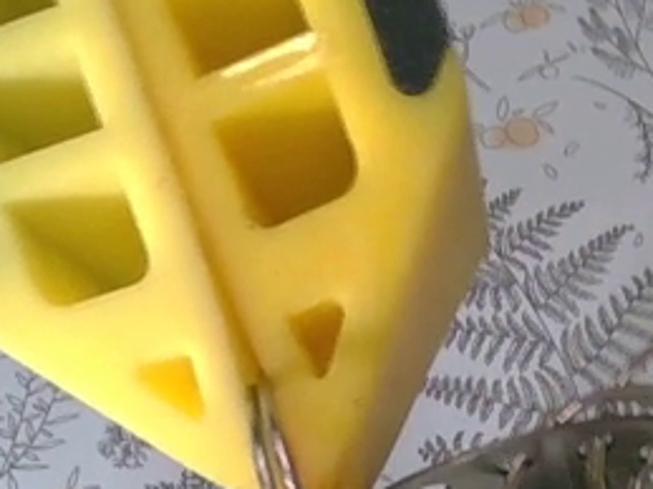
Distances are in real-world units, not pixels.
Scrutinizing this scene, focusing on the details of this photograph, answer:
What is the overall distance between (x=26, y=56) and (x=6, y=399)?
242mm

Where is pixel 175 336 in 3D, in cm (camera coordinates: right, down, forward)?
(-1.2, 0.8, 8.1)

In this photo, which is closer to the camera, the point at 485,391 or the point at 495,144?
the point at 485,391

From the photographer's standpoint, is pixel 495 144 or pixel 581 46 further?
pixel 581 46

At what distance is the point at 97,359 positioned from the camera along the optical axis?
0.083 m

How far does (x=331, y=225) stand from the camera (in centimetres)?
8.2

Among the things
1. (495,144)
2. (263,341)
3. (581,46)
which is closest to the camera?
(263,341)

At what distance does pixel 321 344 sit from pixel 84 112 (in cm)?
2.9

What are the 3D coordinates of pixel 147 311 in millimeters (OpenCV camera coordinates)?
(-15, 6, 82)

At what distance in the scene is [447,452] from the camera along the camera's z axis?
27.8 centimetres

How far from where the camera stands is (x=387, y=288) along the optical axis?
82 millimetres

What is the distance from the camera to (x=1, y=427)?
0.301 m

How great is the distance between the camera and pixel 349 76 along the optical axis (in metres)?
0.082

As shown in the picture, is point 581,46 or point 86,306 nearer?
point 86,306

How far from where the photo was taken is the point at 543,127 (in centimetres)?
34.2

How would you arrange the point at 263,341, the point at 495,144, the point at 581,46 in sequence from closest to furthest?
the point at 263,341, the point at 495,144, the point at 581,46

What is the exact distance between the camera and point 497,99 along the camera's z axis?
1.158ft

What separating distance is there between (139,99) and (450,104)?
0.025 meters

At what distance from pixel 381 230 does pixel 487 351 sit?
220mm

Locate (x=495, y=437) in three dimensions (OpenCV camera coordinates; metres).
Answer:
(0.049, 0.055, 0.278)

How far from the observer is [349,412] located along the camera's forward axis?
82 mm
